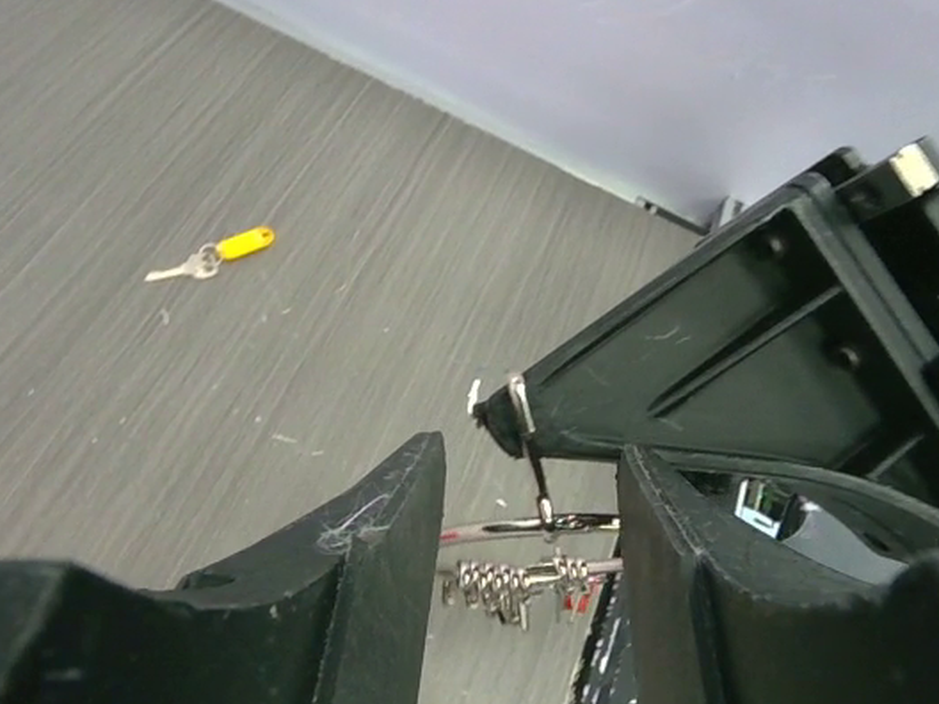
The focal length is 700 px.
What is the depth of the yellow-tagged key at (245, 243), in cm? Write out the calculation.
Actual size ≈ 4.5 cm
Opposite edges: (219, 252), (273, 234)
Apparent size = √((273 - 219)² + (252 - 234)²) = 57 px
Distance from the camera = focal length · actual size / apparent size = 700 · 4.5 / 57 = 55.3 cm
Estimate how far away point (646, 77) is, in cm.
67.4
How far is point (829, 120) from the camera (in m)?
0.650
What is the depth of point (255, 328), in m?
0.552
